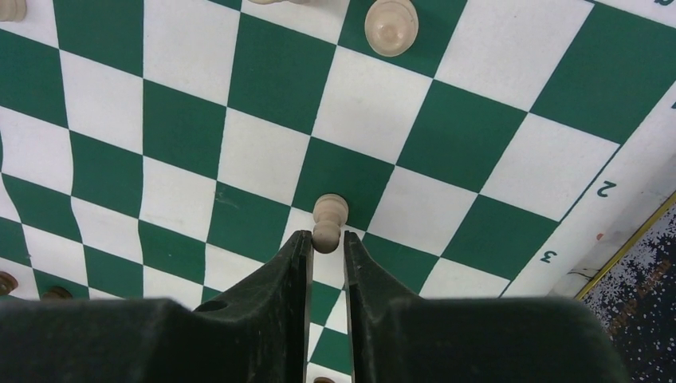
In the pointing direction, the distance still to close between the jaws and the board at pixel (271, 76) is 4.0 cm.
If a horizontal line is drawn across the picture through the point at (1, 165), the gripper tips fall below it.
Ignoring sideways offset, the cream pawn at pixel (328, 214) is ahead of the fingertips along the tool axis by 0.8 cm.
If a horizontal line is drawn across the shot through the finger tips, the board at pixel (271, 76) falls above it.
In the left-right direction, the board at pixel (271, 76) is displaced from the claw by 2.1 cm to the left.
